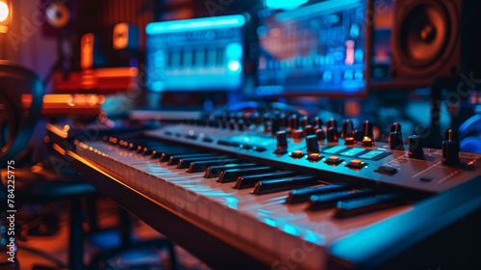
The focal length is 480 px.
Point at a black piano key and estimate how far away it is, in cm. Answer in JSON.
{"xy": [367, 204], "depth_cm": 52.0}
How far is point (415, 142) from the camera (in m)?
0.60
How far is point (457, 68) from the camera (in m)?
0.77
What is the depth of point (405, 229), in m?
0.47
